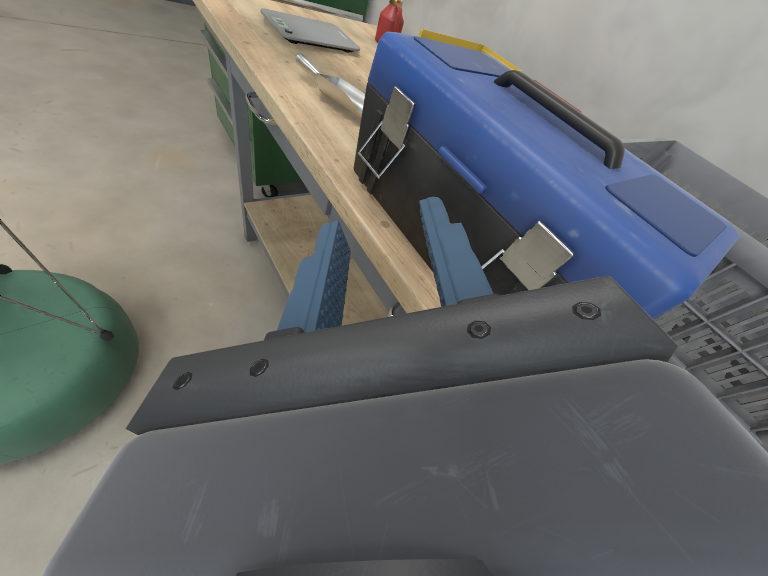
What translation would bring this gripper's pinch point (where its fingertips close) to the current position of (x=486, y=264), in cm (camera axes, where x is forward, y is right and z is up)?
(13.2, 10.1, -0.9)

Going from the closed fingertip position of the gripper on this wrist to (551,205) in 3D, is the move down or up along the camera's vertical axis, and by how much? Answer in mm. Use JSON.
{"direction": "up", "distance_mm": 35}

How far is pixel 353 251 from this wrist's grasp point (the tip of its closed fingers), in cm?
41.4

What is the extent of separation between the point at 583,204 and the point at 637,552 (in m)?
0.24

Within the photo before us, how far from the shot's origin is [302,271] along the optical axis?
11.7cm

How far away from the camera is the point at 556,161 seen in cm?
23.7

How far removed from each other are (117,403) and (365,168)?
3.615 ft

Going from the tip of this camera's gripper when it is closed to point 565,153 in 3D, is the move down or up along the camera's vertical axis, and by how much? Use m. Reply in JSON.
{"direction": "up", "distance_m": 0.088}

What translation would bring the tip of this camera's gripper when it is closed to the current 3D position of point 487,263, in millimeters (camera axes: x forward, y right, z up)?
(132, 102, -8)

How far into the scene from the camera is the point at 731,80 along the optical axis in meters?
0.51

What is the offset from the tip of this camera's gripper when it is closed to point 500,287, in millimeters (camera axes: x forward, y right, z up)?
(145, 120, -31)

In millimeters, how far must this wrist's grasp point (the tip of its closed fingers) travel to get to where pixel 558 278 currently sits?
176

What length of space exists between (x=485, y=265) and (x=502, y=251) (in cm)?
2.0

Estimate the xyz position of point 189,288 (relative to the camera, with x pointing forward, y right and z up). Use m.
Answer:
(1.203, -0.814, -0.002)

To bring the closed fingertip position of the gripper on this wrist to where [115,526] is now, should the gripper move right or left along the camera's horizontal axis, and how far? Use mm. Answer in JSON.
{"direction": "left", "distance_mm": 44}

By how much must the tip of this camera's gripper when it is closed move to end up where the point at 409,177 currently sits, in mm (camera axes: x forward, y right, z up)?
(206, 32, 105)

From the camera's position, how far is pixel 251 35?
658mm

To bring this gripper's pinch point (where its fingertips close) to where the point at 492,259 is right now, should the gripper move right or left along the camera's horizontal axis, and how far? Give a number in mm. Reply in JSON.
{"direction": "right", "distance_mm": 106}

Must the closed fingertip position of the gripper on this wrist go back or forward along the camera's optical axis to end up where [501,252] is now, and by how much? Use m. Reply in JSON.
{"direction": "forward", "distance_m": 0.125}

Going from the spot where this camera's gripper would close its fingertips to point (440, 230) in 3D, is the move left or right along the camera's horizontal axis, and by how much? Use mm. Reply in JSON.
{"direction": "right", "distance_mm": 23}
